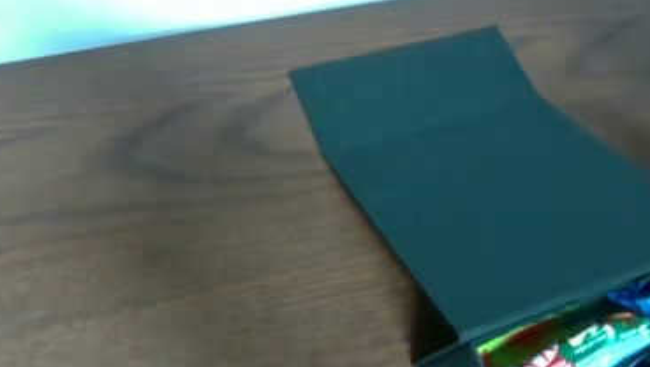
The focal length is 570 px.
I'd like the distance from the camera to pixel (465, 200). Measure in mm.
395 millimeters
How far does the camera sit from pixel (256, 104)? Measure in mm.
445 millimeters
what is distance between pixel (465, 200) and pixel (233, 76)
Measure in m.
0.201 meters
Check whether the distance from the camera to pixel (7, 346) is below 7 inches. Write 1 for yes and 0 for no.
0
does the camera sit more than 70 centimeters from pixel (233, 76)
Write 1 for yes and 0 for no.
0
